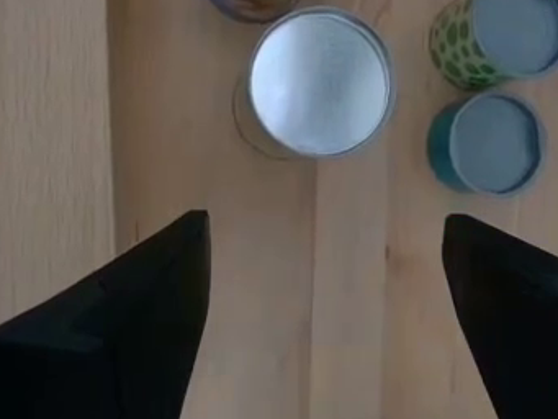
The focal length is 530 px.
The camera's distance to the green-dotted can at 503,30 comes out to 29.8 cm.
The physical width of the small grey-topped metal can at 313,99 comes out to 7.0 cm.
